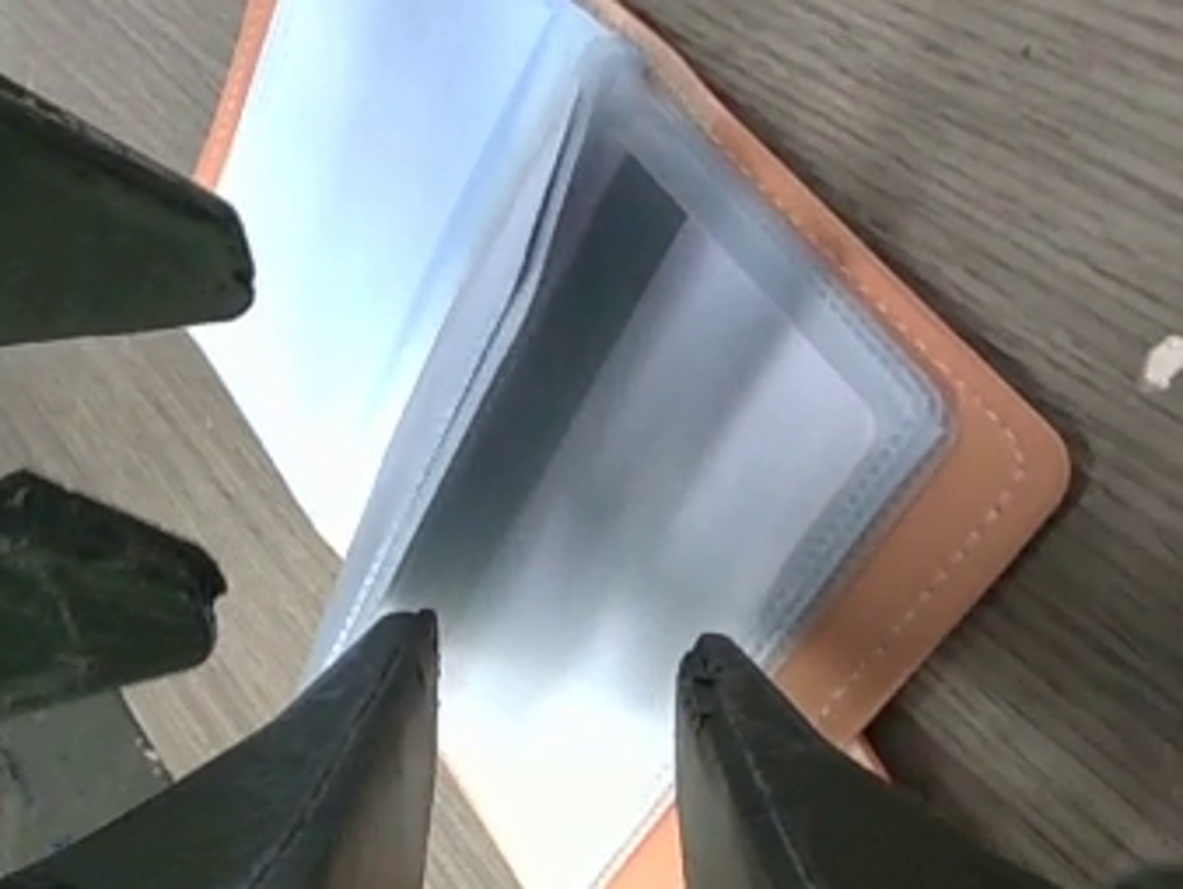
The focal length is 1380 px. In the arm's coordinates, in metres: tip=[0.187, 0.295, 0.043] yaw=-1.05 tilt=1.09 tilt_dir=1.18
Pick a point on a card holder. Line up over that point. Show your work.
Card holder: pixel (596, 400)
Going straight down, the gripper lands at: (727, 623)
Offset right in the image ≈ -0.020 m
Offset up in the image ≈ 0.027 m
Image right, in the arm's axes = (cos(yaw), sin(yaw)) = (cos(-1.05), sin(-1.05)) = (0.498, -0.867)
Image up, in the arm's axes = (-sin(yaw), cos(yaw)) = (0.867, 0.498)
Move = offset right × image right + offset up × image up = -0.020 × (0.498, -0.867) + 0.027 × (0.867, 0.498) = (0.013, 0.031) m
Target = tip + move = (0.187, 0.295) + (0.013, 0.031) = (0.200, 0.326) m
Distance to move = √(0.013² + 0.031²) = 0.034 m
Lined up to begin with (within 0.02 m)? 0.034 ≥ 0.02, so no
